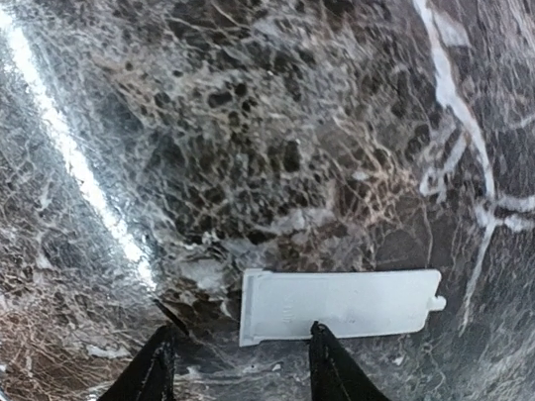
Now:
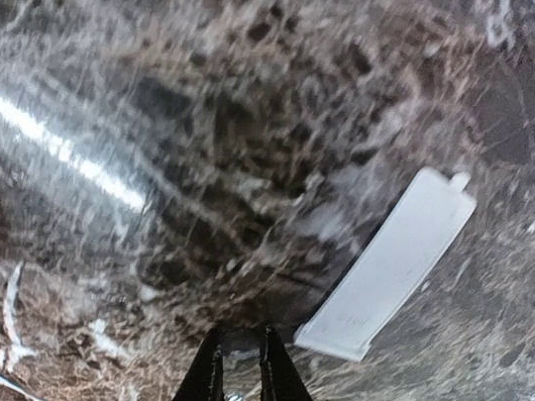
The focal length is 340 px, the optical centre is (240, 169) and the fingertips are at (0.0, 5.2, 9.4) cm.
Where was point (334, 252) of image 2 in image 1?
[205, 302]
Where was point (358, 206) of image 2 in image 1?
[239, 274]
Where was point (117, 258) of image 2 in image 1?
[31, 222]
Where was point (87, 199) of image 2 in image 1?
[29, 163]
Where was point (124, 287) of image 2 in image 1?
[26, 248]
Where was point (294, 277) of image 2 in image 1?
[164, 307]
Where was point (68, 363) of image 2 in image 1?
out of view
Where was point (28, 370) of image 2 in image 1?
out of view
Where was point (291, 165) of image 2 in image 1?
[196, 217]
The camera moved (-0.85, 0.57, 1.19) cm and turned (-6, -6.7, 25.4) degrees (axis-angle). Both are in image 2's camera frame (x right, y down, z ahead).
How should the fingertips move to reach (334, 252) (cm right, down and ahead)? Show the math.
In image 1: (205, 302)
Lens distortion: small
Corrected for the turn = (205, 302) rotated by (6, 6.7, -25.4) degrees = (295, 257)
Disparity in x = 295 - 334 = -39 px
Pixels from centre = 295 - 240 = 55 px
Depth = (focal length * move right - pixels from centre * move ahead) / disparity = (340 * (-0.85) - 55 * 1.19) / (-39) = (-289 - 65.45) / (-39) = -354.45 / (-39) = 9.1 cm
Right of the camera = (x - centre x) * depth / focal length = (334 - 240) * 9.1 / 340 = 2.5 cm
Down from the camera = (y - centre y) * depth / focal length = (252 - 169) * 9.1 / 340 = 2.2 cm
From the fingertips = (right, down, depth) - fingertips = (2.5, 2.2, 9.1) - (0.0, 5.2, 9.4) = (2.5, -3.0, -0.3) cm
Between the fingers? no
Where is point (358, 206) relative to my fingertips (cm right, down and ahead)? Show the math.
In image 1: (239, 274)
Lens distortion: small
Corrected for the turn = (239, 274) rotated by (6, 6.7, -25.4) degrees = (314, 220)
Disparity in x = 314 - 358 = -44 px
Pixels from centre = 314 - 240 = 74 px
Depth = (focal length * move right - pixels from centre * move ahead) / disparity = (340 * (-0.85) - 74 * 1.19) / (-44) = (-289 - 88.06) / (-44) = -377.06 / (-44) = 8.6 cm
Right of the camera = (x - centre x) * depth / focal length = (358 - 240) * 8.6 / 340 = 3.0 cm
Down from the camera = (y - centre y) * depth / focal length = (206 - 169) * 8.6 / 340 = 0.9 cm
From the fingertips = (right, down, depth) - fingertips = (3.0, 0.9, 8.6) - (0.0, 5.2, 9.4) = (3.0, -4.3, -0.8) cm
Between the fingers? no
